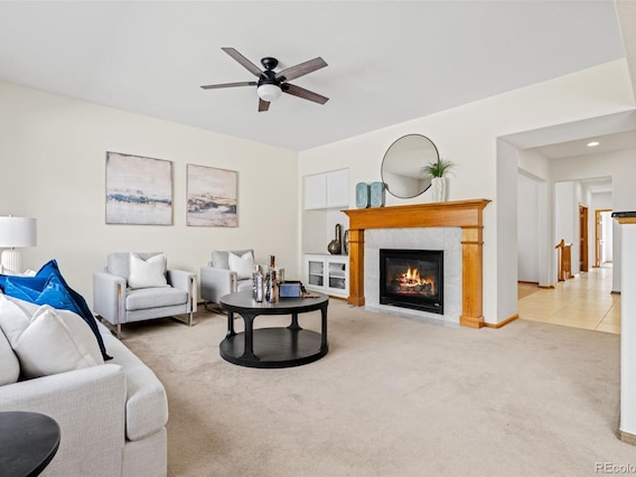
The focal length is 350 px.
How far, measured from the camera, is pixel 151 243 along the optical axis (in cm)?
461

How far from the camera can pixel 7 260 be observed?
3209 millimetres

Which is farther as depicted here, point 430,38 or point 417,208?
point 417,208

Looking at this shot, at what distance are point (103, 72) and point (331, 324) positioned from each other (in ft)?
11.5

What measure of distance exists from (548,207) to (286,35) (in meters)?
6.76

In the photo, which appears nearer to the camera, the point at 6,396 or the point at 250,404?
the point at 6,396

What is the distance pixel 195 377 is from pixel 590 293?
22.6ft

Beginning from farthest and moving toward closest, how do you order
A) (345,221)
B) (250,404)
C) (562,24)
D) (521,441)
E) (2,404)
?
(345,221) > (562,24) > (250,404) > (521,441) > (2,404)

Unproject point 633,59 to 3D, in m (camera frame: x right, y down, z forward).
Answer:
(2.05, -1.16, 2.35)

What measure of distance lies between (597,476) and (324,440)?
1195 mm

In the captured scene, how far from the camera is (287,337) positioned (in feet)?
11.0

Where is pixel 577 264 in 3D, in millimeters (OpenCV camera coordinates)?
(6600, 673, 9192)

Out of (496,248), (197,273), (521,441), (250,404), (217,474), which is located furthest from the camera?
(197,273)

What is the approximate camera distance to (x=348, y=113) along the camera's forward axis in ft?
14.8

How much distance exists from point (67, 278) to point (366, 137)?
4352mm

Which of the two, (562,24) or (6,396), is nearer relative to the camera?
(6,396)

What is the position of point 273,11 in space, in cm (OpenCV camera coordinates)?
(-31, -159, 248)

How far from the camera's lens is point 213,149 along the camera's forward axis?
523 cm

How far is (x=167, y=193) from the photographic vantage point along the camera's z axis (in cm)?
474

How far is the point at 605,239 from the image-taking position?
14159 millimetres

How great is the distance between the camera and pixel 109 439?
1208mm

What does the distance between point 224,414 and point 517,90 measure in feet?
13.6

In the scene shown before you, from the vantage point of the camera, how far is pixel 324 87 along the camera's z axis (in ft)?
12.3
